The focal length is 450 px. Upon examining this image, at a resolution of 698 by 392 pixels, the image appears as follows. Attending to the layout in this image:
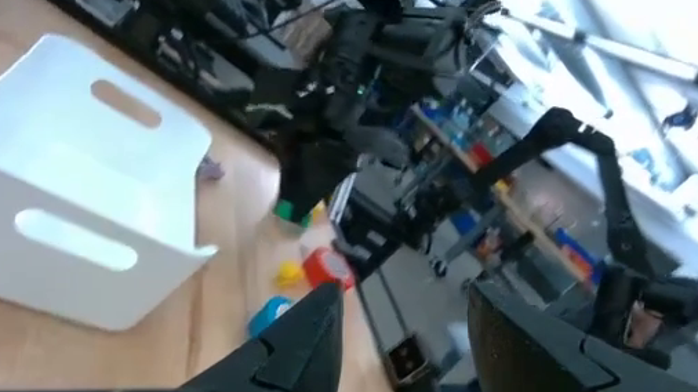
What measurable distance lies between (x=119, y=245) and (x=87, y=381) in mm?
76

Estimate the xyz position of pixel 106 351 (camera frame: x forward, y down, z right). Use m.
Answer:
(0.263, 0.092, -0.144)

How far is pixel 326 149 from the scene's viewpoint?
41.0cm

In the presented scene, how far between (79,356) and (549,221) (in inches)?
168.66

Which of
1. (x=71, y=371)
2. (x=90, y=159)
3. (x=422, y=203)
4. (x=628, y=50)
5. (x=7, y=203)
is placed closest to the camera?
(x=7, y=203)

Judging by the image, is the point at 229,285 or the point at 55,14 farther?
the point at 55,14

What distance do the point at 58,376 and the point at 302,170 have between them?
0.850 feet

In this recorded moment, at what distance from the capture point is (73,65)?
0.353 m

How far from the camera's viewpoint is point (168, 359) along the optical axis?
0.290 meters

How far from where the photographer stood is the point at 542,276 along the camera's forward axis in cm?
430.0

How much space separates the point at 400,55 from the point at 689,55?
167.14 inches

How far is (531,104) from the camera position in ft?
15.285

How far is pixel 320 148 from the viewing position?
1.344 ft

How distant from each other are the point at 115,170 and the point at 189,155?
6.7 cm

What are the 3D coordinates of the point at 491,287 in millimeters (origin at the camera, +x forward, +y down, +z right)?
(97, 20, 32)

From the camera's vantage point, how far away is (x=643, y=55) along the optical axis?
3.777 meters

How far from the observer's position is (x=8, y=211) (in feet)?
0.694

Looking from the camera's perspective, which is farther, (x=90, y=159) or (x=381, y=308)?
(x=381, y=308)

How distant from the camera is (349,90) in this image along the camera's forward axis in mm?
401

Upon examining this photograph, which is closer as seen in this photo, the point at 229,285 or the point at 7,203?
the point at 7,203

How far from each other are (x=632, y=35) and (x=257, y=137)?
13.979ft

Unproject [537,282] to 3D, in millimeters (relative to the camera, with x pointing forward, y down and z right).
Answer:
(4329, 854, 1866)

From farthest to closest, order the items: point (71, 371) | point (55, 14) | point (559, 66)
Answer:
1. point (559, 66)
2. point (55, 14)
3. point (71, 371)
